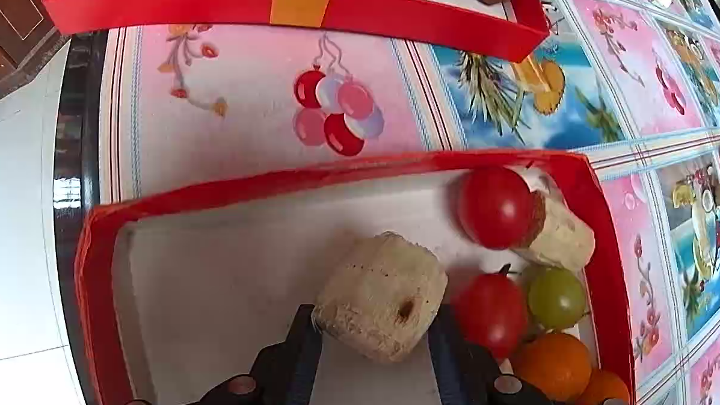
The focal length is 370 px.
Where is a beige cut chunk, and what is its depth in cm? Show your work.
Position in the image: (384, 296)
Endpoints: (351, 348), (413, 242)
Size in the image = √((413 - 351)² + (348 - 242)²) = 123 px
True size ≈ 3.4 cm
Distance = focal length · true size / size in the image = 370 · 3.4 / 123 = 10.2 cm
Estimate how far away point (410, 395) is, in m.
0.132
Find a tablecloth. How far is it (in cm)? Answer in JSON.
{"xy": [248, 89], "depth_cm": 15.0}
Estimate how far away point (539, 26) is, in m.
0.168
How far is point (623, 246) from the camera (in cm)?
18.0
